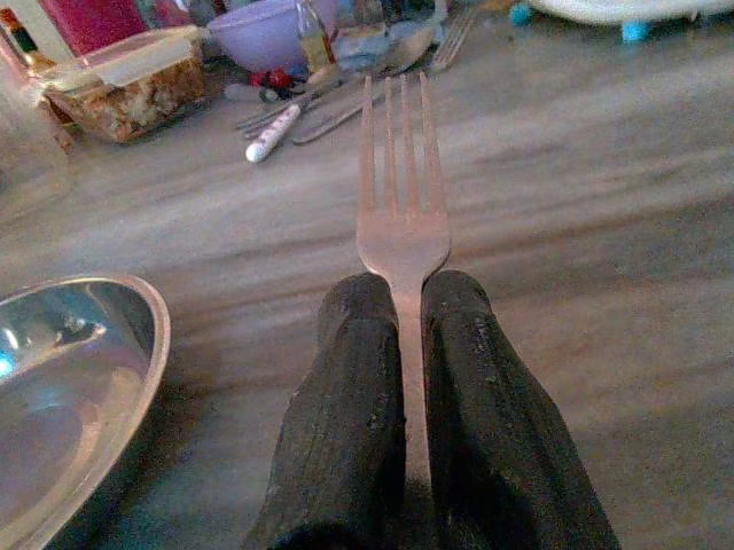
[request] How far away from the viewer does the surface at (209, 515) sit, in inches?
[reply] 5.0 inches
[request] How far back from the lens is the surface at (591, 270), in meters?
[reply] 0.161 meters
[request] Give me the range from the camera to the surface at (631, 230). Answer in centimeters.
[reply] 17.2 centimeters
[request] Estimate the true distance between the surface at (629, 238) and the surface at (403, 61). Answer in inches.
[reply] 11.3 inches
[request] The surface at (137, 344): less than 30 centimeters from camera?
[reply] Yes
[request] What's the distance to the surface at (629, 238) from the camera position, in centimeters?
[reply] 16.9 centimeters
